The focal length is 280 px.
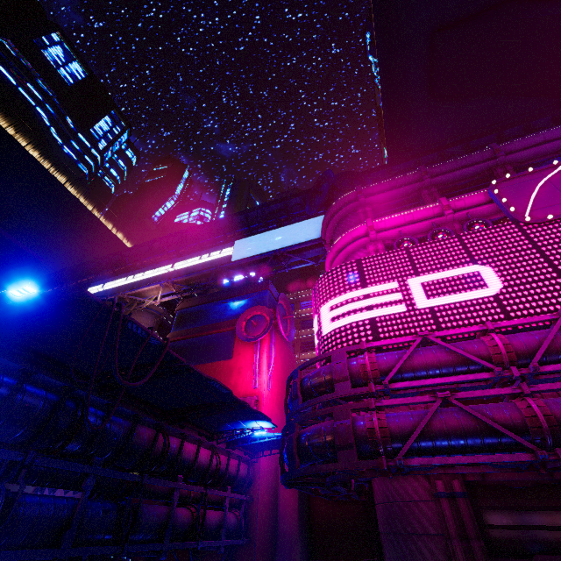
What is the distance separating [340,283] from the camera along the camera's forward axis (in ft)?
57.8

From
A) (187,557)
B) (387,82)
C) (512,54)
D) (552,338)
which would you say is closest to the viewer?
(552,338)

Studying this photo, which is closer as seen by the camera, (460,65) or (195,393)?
(195,393)

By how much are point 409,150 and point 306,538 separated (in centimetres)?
5868

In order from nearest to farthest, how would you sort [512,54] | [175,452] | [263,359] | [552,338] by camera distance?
[552,338], [175,452], [263,359], [512,54]

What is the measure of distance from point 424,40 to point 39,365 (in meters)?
56.6

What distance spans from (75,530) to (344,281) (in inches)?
622

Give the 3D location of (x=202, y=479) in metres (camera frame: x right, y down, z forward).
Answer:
(-4.54, 11.49, 16.23)

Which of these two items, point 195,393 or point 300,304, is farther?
point 300,304

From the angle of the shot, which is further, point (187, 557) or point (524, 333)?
point (187, 557)

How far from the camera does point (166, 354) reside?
9.19m

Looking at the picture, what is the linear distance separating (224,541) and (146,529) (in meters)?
6.36

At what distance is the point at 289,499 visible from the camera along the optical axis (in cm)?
2030

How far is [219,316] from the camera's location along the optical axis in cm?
3309

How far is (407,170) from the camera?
32.8 meters

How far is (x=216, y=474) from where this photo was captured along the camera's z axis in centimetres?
1705

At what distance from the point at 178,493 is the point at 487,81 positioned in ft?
184

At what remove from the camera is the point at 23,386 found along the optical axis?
9.14m

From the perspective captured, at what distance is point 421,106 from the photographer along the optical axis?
4681 cm

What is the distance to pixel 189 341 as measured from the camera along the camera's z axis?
32062 mm

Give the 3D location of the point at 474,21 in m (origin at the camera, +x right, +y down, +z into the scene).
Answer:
(25.22, -33.65, 36.44)

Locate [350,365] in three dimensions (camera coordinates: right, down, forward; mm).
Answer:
(3135, 3844, 12617)

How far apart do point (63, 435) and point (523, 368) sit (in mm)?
16485
